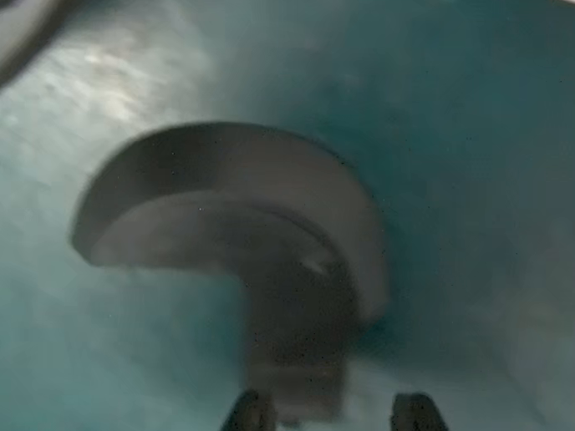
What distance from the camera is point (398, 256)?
4.16 inches

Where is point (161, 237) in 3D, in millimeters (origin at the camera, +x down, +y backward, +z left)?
(3, -103, 22)

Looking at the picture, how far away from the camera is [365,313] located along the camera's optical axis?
10.8cm

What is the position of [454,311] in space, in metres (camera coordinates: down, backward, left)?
(0.016, -0.110, -0.032)

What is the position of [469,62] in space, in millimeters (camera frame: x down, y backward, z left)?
(-24, -90, -31)

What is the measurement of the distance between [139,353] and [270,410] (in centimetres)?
2.9

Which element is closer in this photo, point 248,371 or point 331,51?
point 331,51

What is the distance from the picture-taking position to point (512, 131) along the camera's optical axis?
0.312 feet

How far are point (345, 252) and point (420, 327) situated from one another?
22mm

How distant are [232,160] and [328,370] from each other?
0.043 meters

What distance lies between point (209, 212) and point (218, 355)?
0.030 m

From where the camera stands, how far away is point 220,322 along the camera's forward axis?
0.114m

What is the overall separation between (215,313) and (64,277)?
2.8 cm

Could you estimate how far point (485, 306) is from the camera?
0.110 metres

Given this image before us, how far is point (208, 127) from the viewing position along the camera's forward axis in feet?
0.313

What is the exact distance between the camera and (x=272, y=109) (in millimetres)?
95

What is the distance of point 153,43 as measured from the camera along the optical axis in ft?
0.299

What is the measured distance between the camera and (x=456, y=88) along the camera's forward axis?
0.303ft

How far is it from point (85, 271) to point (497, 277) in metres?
0.077

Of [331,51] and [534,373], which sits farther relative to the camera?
[534,373]
